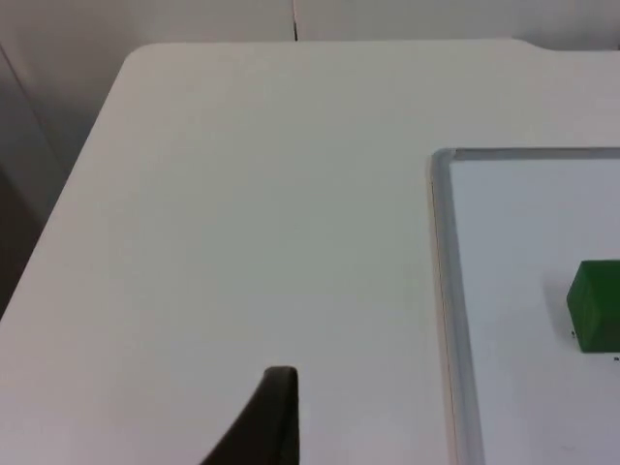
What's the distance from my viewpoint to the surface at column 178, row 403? 419 mm
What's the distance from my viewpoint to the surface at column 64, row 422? 412 mm
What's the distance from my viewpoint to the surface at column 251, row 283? 488 mm
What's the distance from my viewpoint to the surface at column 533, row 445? 388 mm
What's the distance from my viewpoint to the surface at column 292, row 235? 521 mm
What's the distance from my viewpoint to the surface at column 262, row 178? 574 mm
